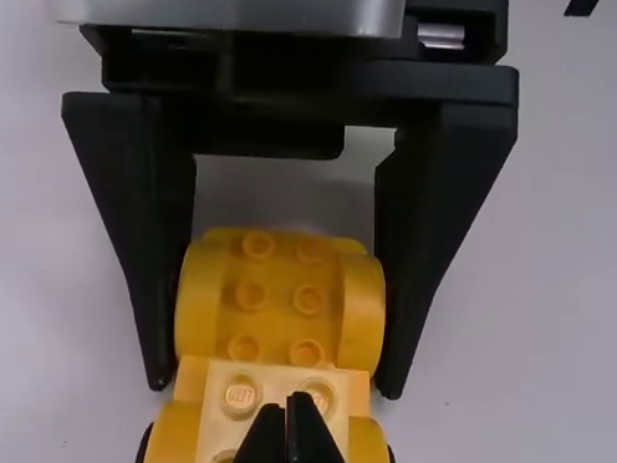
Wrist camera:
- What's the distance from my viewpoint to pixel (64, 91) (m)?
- 0.196 meters
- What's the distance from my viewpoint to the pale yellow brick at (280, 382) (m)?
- 0.104 meters
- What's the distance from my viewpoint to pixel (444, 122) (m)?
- 0.109 meters
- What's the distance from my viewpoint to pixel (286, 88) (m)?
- 0.110 meters
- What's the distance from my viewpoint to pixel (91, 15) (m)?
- 0.072 meters
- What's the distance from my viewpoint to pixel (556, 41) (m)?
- 0.251 meters
